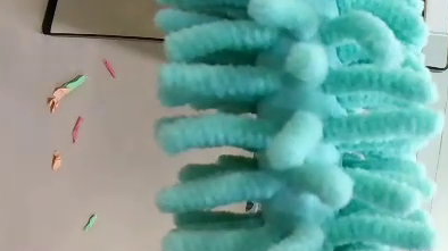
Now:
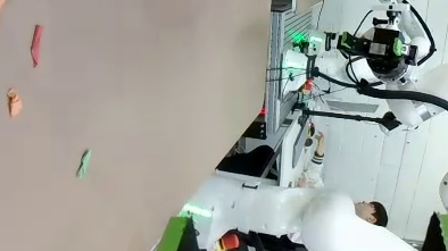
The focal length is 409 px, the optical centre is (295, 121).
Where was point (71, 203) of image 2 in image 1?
[76, 248]
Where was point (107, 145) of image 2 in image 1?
[109, 219]
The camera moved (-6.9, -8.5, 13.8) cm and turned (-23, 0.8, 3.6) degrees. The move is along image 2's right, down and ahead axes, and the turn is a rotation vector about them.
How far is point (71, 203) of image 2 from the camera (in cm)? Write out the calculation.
In image 1: (76, 248)
Lens distortion: too large to triangulate
Depth ≈ 32.8 cm
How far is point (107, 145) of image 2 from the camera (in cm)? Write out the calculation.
In image 1: (109, 219)
Lens distortion: too large to triangulate
Depth ≈ 38.8 cm
